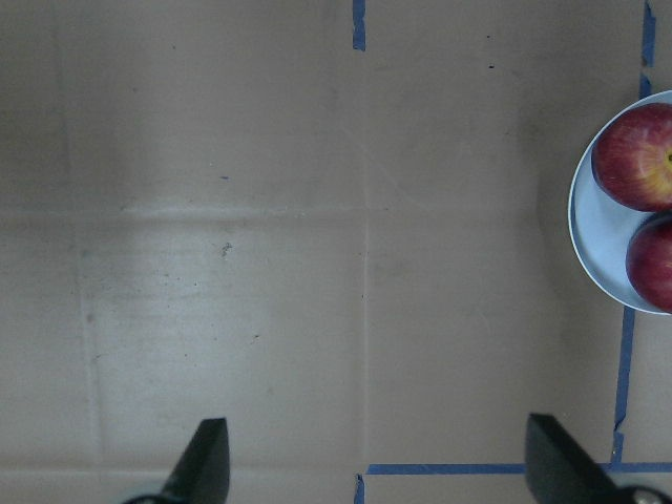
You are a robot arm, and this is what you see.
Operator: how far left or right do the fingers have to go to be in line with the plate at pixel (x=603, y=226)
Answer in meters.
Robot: Roughly 0.207 meters to the right for the plate at pixel (x=603, y=226).
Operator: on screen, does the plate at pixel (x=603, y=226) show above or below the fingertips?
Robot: The plate at pixel (x=603, y=226) appears above the fingertips in the photo.
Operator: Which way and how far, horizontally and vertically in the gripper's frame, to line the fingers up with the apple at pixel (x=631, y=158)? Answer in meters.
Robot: The in-plane displacement from the gripper axis to the apple at pixel (x=631, y=158) amounts to 0.192 meters to the right and 0.106 meters up.
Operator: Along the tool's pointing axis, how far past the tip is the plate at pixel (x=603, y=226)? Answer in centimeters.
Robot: I'd say 25.6 centimeters.
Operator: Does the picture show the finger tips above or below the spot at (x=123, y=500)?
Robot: The finger tips appear above the spot at (x=123, y=500) in the picture.
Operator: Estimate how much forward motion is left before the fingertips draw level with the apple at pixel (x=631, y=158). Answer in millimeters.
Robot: 195 millimeters.
